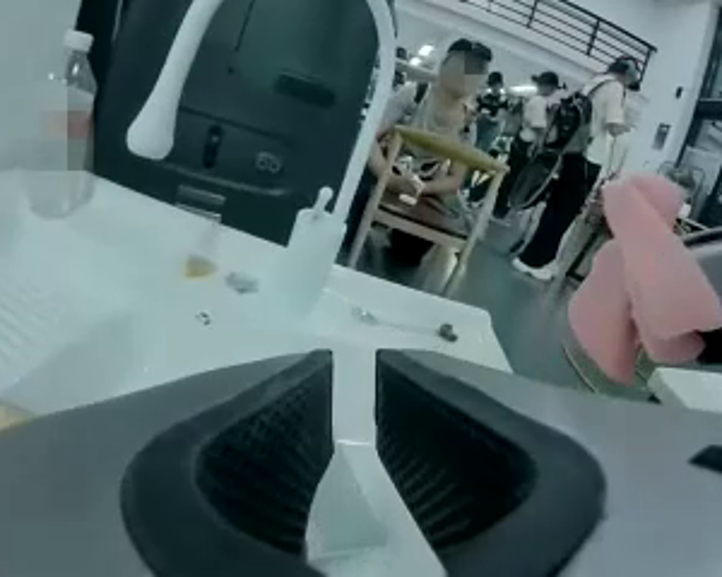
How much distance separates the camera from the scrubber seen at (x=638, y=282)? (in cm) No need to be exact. 13
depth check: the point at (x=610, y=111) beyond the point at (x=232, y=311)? Yes.
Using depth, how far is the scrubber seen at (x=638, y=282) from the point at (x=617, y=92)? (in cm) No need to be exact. 254
